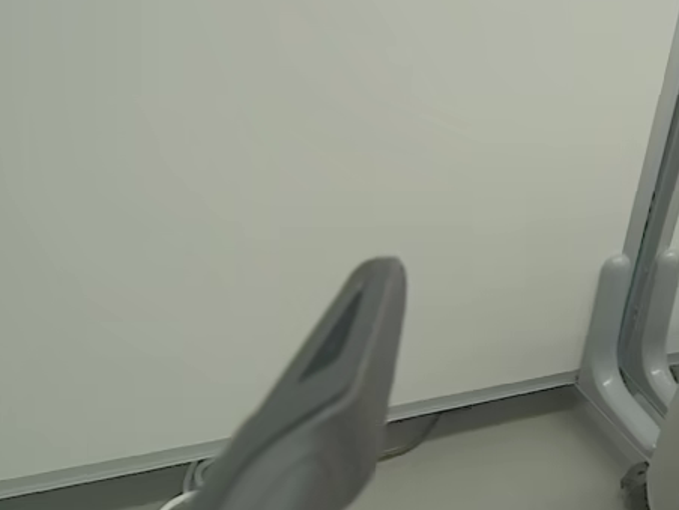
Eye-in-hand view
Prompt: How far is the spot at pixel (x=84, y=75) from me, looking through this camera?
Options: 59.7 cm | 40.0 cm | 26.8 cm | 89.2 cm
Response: 59.7 cm

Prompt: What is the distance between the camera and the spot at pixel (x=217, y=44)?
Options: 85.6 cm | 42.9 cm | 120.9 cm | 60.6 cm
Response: 60.6 cm

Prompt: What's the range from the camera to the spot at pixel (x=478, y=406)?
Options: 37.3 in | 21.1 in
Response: 37.3 in

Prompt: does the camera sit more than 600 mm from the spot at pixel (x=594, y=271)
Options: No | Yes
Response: Yes

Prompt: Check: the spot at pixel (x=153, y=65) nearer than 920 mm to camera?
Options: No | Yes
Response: Yes

